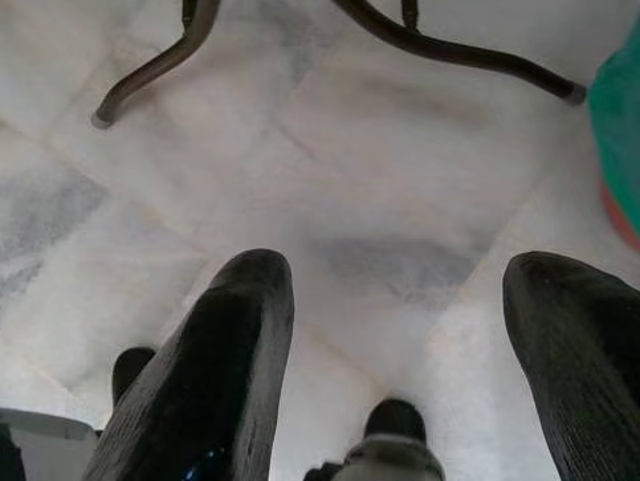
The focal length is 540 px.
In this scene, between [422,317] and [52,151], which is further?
[52,151]

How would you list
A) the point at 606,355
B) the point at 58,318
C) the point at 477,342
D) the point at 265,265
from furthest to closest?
the point at 58,318 > the point at 477,342 > the point at 265,265 > the point at 606,355

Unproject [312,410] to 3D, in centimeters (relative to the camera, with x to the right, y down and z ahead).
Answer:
(-0.9, 20.2, 63.9)

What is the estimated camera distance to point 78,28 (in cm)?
81.4

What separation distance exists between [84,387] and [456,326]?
18.83 inches

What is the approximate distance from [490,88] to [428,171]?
13.3 cm

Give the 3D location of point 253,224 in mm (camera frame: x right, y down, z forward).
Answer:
(-85, -20, 690)

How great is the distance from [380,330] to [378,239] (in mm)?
111

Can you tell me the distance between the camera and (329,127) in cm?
69.5

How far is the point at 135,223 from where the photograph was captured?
0.719 meters

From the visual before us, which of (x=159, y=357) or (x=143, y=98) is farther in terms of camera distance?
(x=143, y=98)

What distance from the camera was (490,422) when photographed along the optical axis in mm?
606

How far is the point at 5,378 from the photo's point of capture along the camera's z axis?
0.714 metres

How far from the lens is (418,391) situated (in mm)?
624

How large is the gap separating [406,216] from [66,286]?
461 mm

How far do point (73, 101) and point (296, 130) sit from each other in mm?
345

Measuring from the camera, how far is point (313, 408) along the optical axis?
2.097 feet

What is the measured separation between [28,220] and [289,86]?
41.2 centimetres

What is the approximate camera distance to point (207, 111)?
2.389 ft

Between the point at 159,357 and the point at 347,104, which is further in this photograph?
the point at 347,104

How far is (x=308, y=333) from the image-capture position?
65.6 centimetres

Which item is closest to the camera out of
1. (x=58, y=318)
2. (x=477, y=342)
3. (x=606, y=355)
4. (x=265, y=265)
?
(x=606, y=355)

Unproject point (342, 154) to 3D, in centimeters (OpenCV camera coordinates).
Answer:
(3.0, -11.0, 68.6)
